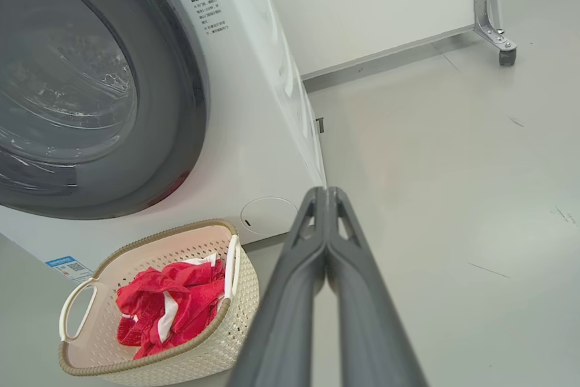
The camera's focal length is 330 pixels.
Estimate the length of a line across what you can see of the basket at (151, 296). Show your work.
Real span ≈ 24.9 cm
Endpoints: (137, 241), (175, 383)
Apparent span = √((175 − 137)² + (383 − 241)²) = 147 px
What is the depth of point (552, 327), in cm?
43.0
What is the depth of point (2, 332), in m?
0.749
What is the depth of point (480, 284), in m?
0.502
